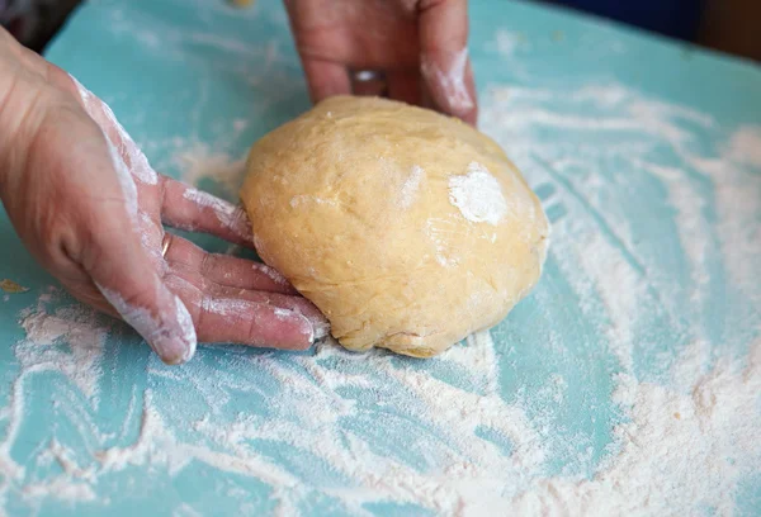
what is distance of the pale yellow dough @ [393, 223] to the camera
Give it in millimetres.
536 mm.
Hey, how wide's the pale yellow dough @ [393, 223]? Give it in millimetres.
160 mm.
